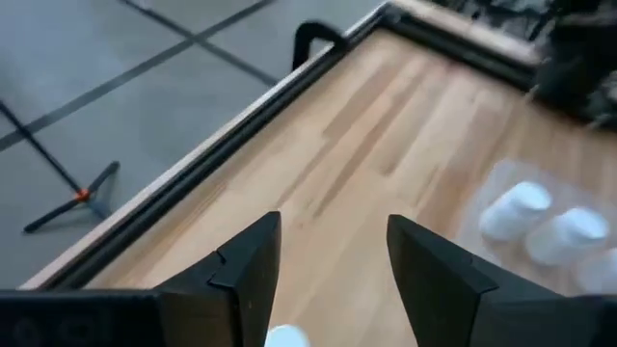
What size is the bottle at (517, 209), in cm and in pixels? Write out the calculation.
True size ~ 8.5 cm
Endpoints: (488, 236), (543, 187)
Size in pixels = sqrt((543 - 488)**2 + (236 - 187)**2) = 74 px
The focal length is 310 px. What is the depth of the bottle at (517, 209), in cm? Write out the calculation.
Distance from the camera = focal length * true size / size in pixels = 310 * 8.5 / 74 = 35.6 cm
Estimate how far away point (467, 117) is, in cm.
53.2
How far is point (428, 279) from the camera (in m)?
0.077
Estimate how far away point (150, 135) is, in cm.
171.9
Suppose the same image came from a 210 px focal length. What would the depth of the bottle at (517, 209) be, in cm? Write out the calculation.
Distance from the camera = focal length * true size / size in pixels = 210 * 8.5 / 74 = 24.1 cm
